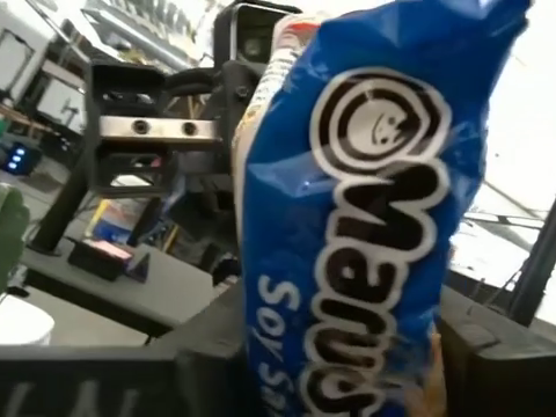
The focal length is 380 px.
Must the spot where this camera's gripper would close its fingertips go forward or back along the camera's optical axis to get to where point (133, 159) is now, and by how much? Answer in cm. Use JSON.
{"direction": "forward", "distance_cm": 5.7}

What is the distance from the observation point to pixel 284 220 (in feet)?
0.201

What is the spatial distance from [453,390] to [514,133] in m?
4.409

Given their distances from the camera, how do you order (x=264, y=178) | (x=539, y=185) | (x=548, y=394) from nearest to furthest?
(x=548, y=394), (x=264, y=178), (x=539, y=185)

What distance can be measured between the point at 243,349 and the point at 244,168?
30 millimetres

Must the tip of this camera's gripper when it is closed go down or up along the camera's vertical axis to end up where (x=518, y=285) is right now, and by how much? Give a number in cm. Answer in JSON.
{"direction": "down", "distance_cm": 9.8}

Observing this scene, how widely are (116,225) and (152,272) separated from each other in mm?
172

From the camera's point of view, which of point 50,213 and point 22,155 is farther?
point 22,155

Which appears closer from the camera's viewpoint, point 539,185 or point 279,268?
point 279,268

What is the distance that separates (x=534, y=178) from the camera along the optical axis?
3755mm

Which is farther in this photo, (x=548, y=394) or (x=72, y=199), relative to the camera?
(x=72, y=199)

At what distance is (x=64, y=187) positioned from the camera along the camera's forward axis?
83.5 cm

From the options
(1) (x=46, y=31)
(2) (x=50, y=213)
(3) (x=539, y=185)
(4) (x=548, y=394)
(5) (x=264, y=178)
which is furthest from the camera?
(1) (x=46, y=31)

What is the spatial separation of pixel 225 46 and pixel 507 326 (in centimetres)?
19.6

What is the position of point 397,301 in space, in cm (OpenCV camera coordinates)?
(2.0, 1.6, 6.1)

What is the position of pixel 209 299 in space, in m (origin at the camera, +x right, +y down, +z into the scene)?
(-0.195, 0.260, 1.078)

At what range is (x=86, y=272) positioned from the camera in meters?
0.839

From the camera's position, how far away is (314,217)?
60 millimetres

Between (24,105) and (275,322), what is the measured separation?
18.529 feet

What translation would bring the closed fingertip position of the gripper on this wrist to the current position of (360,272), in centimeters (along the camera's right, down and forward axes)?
(-0.2, -1.0, -4.8)

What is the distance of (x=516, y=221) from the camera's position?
374.4cm

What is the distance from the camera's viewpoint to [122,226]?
3.547ft

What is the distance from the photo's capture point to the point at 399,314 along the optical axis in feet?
0.203

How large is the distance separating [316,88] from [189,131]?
121 millimetres

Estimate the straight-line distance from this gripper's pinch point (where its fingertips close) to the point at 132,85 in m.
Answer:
0.123

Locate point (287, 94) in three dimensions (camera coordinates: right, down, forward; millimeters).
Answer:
(2, -19, 61)

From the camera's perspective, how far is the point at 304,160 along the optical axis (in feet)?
0.201
